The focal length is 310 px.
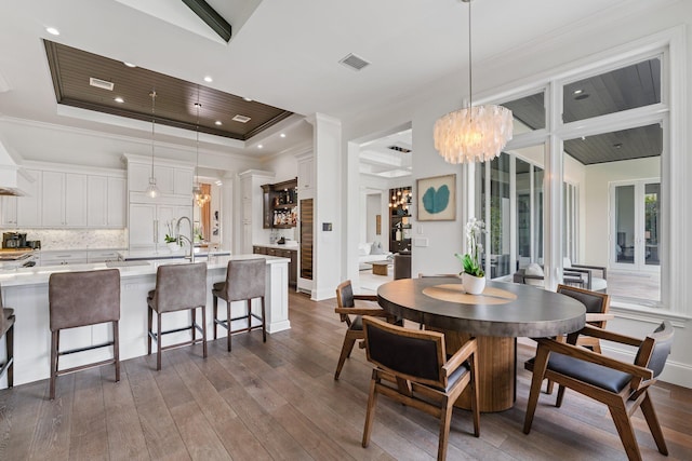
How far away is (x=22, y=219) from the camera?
5.45 m

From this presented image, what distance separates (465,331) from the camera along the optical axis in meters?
1.76

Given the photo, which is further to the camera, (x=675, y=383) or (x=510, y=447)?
(x=675, y=383)

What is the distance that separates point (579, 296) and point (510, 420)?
1183mm

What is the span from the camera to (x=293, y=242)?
8016mm

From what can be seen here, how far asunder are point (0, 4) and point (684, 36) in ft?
19.3

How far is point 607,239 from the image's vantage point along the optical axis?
349cm

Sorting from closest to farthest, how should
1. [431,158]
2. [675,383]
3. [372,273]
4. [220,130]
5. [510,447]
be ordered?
[510,447] → [675,383] → [431,158] → [220,130] → [372,273]

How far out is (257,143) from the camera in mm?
7211

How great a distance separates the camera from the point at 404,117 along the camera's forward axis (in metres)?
4.75

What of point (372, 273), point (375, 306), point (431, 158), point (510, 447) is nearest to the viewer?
point (510, 447)

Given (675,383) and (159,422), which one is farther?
(675,383)

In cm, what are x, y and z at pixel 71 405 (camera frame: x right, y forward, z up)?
(-202, 227, -129)

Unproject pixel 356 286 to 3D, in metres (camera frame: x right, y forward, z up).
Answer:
(0.19, 5.84, -1.06)

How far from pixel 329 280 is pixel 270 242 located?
314 cm

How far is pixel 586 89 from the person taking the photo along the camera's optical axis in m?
3.17

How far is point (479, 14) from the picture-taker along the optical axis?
9.55ft

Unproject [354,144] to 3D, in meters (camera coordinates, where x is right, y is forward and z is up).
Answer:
(0.15, 5.73, 1.60)

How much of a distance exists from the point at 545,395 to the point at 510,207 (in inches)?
87.8

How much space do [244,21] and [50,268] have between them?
3.05m

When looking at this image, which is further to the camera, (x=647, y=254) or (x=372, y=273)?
(x=372, y=273)

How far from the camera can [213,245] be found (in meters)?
9.78

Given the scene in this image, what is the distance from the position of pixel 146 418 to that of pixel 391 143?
6.96 metres
